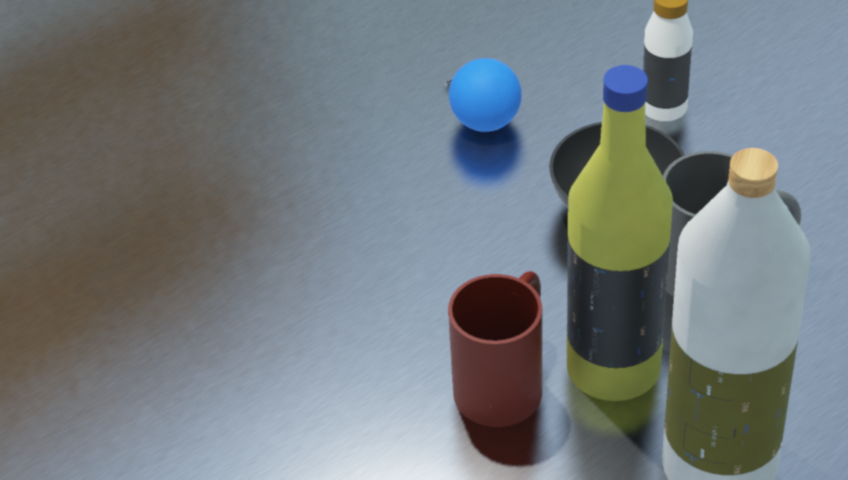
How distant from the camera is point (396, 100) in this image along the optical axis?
65.19 inches

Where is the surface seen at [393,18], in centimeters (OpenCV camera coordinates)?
(-3.0, -22.0, 174.3)

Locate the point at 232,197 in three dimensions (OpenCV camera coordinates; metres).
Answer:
(-0.172, -0.038, 1.574)

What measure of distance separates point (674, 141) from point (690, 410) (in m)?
0.35

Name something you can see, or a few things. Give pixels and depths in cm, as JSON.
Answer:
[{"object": "ball", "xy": [485, 94], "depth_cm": 157.1}]

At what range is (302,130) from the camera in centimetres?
163.3

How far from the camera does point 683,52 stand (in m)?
1.56

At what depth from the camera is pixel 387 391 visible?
1407mm

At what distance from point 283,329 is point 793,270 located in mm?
477

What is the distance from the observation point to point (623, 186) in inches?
48.87

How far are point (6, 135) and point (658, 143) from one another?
1.998ft

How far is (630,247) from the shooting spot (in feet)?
4.15

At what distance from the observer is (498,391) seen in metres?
1.34

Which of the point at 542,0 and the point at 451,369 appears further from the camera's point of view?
the point at 542,0

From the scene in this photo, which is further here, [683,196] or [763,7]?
[763,7]

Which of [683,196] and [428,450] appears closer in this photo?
[428,450]

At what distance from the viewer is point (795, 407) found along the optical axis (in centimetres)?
137.5

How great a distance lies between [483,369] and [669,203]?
0.19 metres
